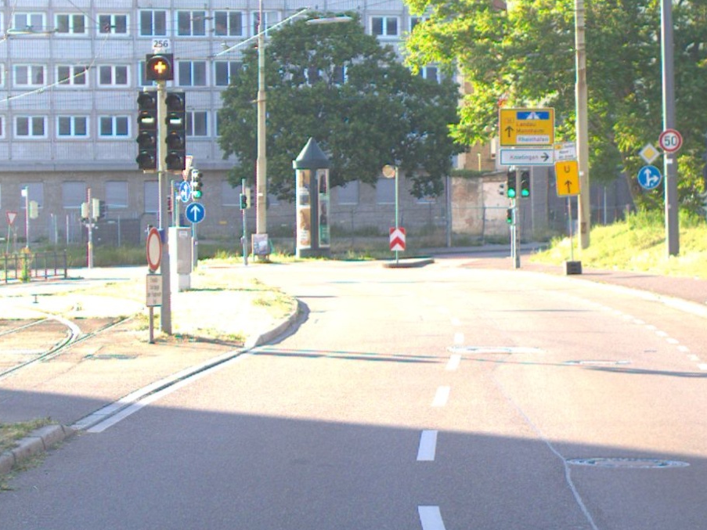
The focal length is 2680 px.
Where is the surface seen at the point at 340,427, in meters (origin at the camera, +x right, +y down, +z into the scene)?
(-0.12, 1.37, 22.71)

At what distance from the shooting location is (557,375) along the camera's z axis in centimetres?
3070

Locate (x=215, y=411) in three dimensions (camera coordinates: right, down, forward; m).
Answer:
(-1.26, 1.33, 24.57)

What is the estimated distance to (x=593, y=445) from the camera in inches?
830

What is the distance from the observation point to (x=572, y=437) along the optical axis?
72.0 feet

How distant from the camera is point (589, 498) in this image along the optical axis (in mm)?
17037

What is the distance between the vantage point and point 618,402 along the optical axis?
26233 millimetres

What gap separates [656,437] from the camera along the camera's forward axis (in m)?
22.3

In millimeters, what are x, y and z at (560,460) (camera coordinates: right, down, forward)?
(1494, 1404, 19397)

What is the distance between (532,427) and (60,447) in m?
5.32

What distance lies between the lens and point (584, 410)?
25.0 m

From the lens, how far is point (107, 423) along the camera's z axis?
22897 millimetres

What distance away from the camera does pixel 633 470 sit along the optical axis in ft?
62.0

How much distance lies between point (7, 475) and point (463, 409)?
9.16m
